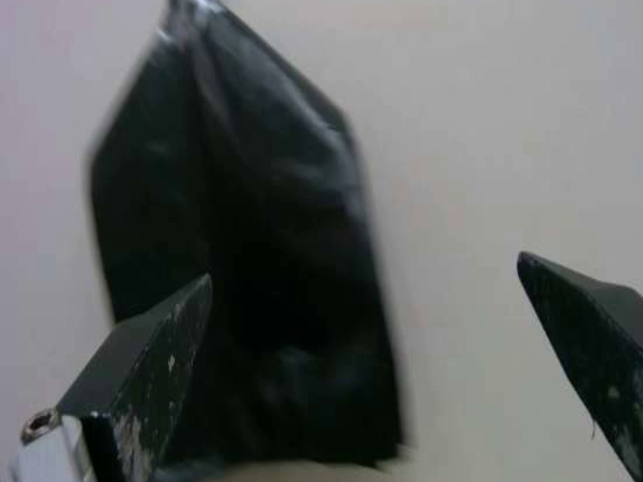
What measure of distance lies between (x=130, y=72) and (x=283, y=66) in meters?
0.22

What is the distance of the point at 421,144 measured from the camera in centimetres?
35.7

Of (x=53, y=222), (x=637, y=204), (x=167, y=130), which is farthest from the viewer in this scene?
(x=53, y=222)

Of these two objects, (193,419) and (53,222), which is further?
(53,222)

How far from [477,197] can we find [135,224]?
34.0 centimetres

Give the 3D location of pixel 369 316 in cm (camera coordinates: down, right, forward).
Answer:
(4.4, 3.8, 29.4)

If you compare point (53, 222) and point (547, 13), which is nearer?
point (547, 13)

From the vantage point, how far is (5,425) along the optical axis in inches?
21.31

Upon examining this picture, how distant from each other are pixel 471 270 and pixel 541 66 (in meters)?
0.15

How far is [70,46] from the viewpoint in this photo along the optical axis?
1.584 ft

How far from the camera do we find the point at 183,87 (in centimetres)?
38.1

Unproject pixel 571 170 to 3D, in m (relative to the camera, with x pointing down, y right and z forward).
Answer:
(-0.046, 0.219, 0.319)

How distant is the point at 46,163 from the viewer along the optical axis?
1.647 feet

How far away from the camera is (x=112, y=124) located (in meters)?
0.41

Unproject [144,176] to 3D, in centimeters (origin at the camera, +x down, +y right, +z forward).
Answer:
(-5.0, -18.1, 39.4)

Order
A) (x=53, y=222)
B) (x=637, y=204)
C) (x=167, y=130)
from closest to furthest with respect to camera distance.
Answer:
(x=637, y=204)
(x=167, y=130)
(x=53, y=222)

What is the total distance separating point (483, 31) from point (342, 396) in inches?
10.82

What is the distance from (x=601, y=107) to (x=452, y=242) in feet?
0.49

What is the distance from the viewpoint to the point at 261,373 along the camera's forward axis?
372 millimetres

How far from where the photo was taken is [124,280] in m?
0.40

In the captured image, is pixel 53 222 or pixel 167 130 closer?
pixel 167 130

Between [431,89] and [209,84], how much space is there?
0.21 m

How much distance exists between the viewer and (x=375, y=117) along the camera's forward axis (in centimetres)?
37.0
